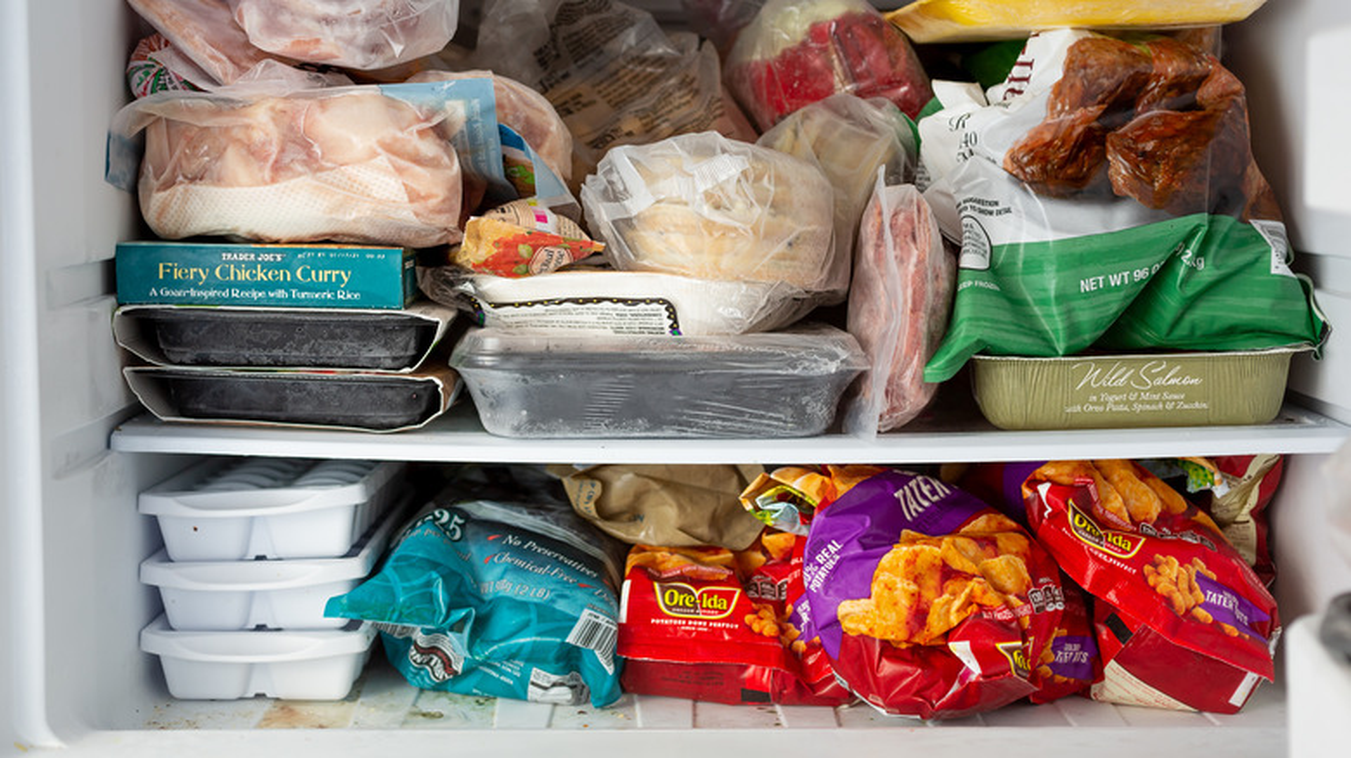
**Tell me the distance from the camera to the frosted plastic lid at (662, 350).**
0.784 meters.

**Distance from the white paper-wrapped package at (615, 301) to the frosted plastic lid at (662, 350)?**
0.037 meters.

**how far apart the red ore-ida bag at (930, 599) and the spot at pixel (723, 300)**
0.197 meters.

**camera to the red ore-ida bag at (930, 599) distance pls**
0.783 meters.

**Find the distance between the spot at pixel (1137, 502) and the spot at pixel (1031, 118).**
0.230 meters.

